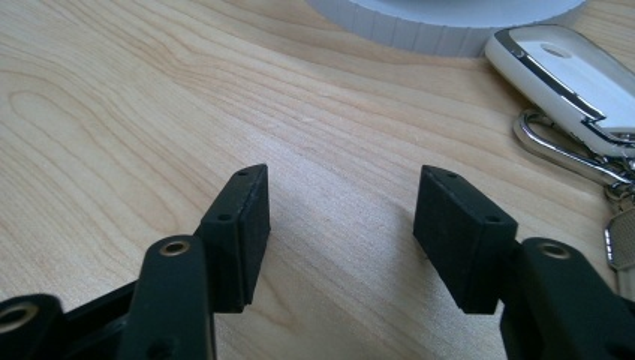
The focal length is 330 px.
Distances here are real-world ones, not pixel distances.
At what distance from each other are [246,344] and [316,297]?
2.4 cm

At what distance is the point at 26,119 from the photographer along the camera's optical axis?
132 millimetres

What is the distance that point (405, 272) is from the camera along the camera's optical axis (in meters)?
0.101

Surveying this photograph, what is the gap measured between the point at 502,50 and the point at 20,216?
0.615ft

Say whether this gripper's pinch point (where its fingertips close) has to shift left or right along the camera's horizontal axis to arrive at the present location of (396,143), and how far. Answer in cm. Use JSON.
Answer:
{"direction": "right", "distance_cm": 2.2}

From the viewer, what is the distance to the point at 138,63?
0.148 meters

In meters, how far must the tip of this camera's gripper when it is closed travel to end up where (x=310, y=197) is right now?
0.011

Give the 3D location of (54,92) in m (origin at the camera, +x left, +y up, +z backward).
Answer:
(0.113, 0.038, -0.139)

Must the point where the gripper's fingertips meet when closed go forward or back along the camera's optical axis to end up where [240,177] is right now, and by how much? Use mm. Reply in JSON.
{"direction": "back", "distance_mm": 25}

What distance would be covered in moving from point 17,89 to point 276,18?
119 millimetres

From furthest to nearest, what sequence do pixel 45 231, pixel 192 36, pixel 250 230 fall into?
1. pixel 192 36
2. pixel 45 231
3. pixel 250 230

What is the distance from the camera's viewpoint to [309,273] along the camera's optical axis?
0.101 metres

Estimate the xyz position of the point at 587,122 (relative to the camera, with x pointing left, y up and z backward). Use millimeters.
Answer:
(-90, 19, -107)

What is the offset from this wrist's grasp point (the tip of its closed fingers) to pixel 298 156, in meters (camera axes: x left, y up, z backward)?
(0.016, 0.015, -0.010)

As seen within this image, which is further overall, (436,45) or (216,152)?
(436,45)

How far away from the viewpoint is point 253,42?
0.154 m

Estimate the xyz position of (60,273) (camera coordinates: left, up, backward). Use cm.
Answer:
(8.0, -2.9, -10.1)

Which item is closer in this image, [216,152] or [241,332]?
[241,332]

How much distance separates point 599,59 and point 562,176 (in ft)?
0.174

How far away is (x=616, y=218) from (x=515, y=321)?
74 mm

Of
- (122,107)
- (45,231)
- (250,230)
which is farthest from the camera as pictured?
(122,107)

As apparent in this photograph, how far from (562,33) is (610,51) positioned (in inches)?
1.45

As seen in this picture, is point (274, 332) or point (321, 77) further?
point (321, 77)

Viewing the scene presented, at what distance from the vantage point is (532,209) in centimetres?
11.2

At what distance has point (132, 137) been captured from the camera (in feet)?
0.417

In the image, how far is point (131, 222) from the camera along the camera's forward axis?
109mm

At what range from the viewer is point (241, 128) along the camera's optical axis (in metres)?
0.129
